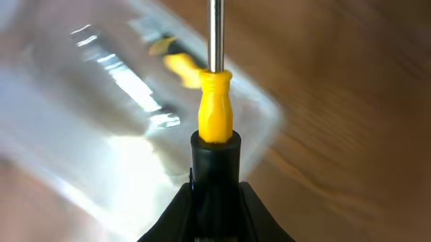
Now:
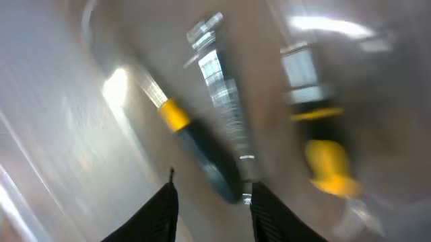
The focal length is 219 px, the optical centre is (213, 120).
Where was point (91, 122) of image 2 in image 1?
[60, 115]
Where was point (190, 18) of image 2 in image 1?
[86, 29]
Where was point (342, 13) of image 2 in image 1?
out of view
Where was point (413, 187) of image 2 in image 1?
[268, 73]
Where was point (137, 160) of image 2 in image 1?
[95, 128]
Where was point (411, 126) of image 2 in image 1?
[244, 34]
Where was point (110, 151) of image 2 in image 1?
[78, 129]
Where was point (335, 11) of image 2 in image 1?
out of view
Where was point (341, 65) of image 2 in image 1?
[183, 16]
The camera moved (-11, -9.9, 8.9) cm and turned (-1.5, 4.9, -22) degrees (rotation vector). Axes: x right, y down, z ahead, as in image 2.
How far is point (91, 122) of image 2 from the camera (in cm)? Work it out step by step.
In image 1: (60, 115)
Lens distortion: small
Corrected for the turn = (60, 115) rotated by (1.5, -4.9, 22) degrees = (45, 44)
Disparity in y = 44 - 122 = -78 px
Pixels from centre = 44 - 120 = -76 px
Depth = (focal length * move down - pixels from centre * move ahead) / disparity = (219 * (-9.9) - (-76) * 8.9) / (-78) = (-2168.1 - (-676.4)) / (-78) = -1491.7 / (-78) = 19.1 cm
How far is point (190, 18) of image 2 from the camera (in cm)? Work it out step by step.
In image 1: (86, 29)
Lens distortion: small
Corrected for the turn = (86, 29) rotated by (1.5, -4.9, 22) degrees = (106, -30)
Disparity in x = 106 - 190 = -84 px
Pixels from centre = 106 - 213 = -107 px
Depth = (focal length * move right - pixels from centre * move ahead) / disparity = (219 * (-11) - (-107) * 8.9) / (-84) = (-2409 - (-952.3)) / (-84) = -1456.7 / (-84) = 17.3 cm
